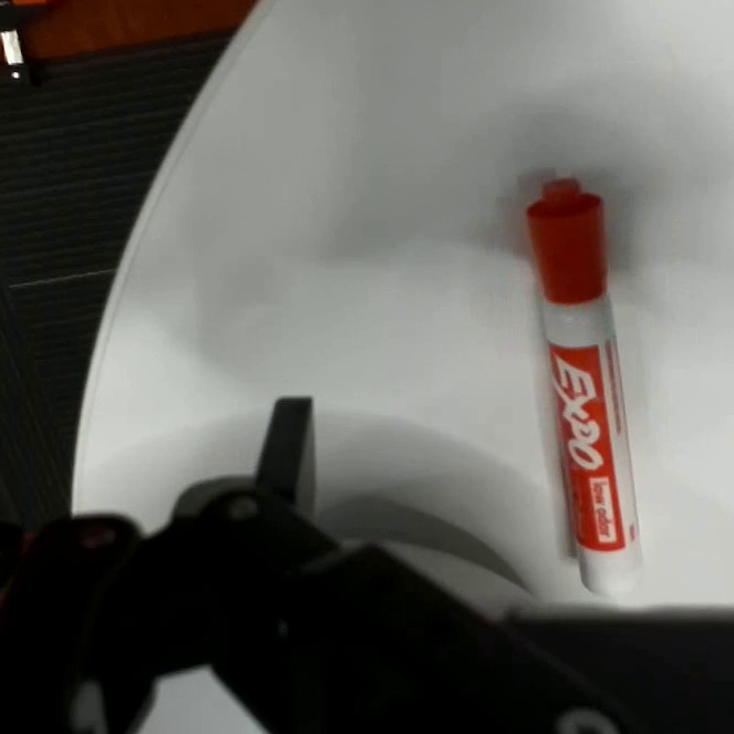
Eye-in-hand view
(1) Compared to 4 centimeters, is the marker near (x=588, y=385) wider?
[1] No [2] Yes
Solution: [1]
